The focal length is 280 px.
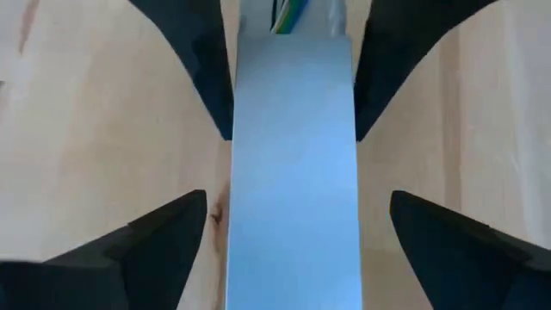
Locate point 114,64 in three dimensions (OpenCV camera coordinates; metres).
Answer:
(-0.098, -0.056, 0.170)

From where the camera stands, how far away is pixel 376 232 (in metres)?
0.153

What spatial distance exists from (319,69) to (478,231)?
0.221ft

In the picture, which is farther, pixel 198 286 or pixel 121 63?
pixel 121 63

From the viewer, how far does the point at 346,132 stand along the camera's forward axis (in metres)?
0.093

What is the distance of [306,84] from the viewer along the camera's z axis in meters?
0.099

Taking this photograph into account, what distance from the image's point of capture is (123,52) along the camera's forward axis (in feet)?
0.562

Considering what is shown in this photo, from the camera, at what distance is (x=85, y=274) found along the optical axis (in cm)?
4.8

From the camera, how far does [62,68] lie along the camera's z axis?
16.8 cm

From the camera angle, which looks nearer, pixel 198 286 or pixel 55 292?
pixel 55 292

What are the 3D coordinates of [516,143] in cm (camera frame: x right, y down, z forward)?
(14.3, -0.7, 16.4)

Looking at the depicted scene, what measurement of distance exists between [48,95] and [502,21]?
288 mm

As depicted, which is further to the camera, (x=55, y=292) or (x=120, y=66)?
(x=120, y=66)

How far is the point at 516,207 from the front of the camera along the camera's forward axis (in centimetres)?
15.7

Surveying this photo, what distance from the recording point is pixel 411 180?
15.9cm

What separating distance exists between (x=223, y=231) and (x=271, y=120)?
0.081 metres

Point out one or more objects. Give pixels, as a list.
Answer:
- cables [286,14]

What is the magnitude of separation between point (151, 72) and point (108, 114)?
1.40 inches
